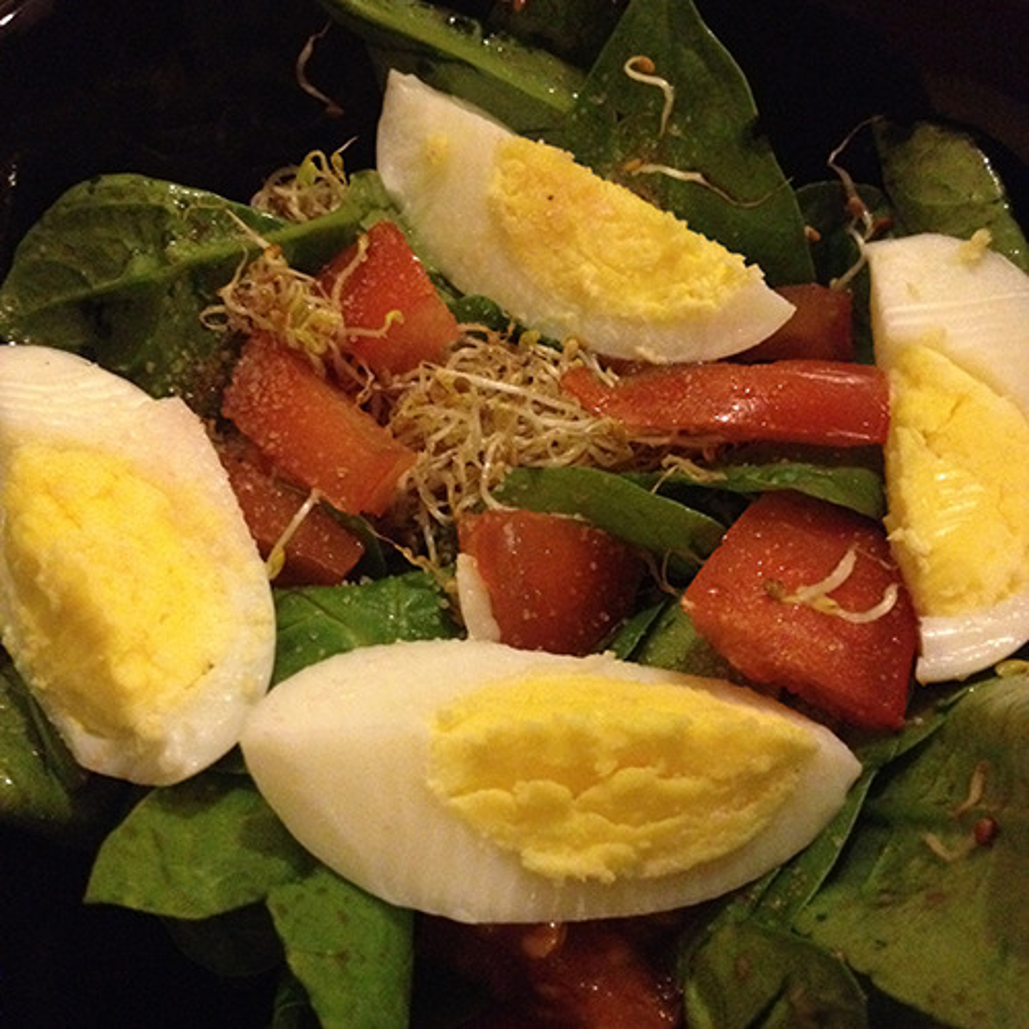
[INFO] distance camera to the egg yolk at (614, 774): 168 mm.
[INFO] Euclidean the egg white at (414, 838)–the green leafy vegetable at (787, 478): 53 mm.
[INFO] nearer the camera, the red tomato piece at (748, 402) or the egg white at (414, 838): The egg white.
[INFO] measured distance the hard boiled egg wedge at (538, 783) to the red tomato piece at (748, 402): 50 mm.
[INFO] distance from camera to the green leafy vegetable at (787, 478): 190 mm.
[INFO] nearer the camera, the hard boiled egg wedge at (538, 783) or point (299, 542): The hard boiled egg wedge at (538, 783).
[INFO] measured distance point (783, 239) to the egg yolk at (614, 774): 70 mm.
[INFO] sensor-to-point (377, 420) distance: 207 mm.
